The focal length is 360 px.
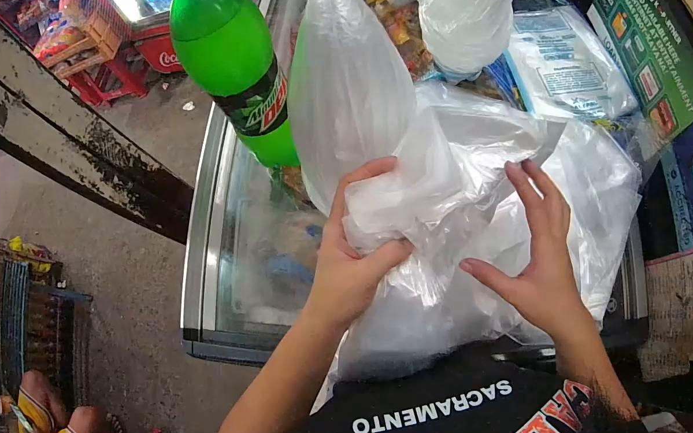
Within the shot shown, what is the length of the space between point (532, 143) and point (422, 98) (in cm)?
27.7

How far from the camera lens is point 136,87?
68.26 inches

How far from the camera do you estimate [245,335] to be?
1.554 feet

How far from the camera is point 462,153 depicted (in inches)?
10.24

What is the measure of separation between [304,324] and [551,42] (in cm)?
57.0

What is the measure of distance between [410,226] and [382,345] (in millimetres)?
91

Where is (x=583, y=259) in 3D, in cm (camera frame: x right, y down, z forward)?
(28.2, 5.3, 35.4)

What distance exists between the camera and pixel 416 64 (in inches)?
26.24

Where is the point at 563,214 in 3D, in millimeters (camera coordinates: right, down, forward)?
(180, -1, 256)

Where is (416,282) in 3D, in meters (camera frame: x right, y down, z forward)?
(0.050, 0.047, 0.249)

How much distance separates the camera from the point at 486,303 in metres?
0.27

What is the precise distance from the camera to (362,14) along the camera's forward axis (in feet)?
0.62

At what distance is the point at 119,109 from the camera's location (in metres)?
1.73

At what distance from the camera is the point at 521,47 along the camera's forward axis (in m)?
0.48

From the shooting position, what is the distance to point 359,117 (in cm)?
23.5
